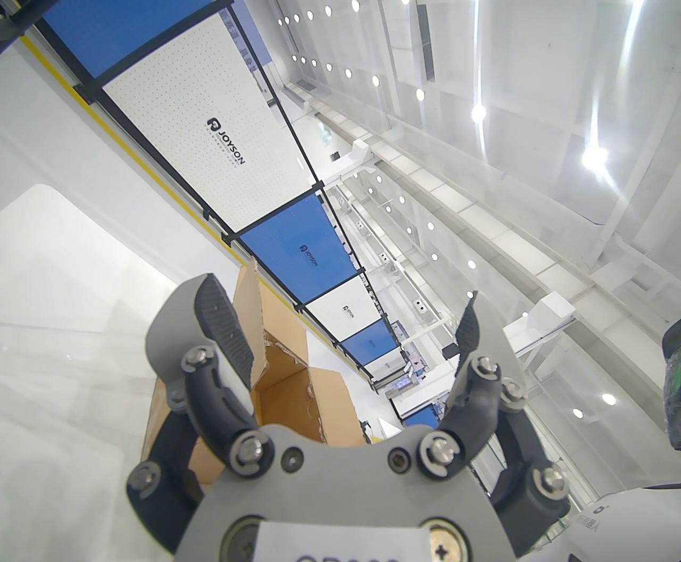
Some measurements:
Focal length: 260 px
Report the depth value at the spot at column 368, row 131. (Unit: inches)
449.4 in
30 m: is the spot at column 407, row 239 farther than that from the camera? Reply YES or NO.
NO
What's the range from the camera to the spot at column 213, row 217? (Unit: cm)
244.2 cm
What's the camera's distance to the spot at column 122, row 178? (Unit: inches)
62.3 in
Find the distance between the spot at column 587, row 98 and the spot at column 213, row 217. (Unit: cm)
798.9 cm
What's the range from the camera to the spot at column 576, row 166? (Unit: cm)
606.0 cm
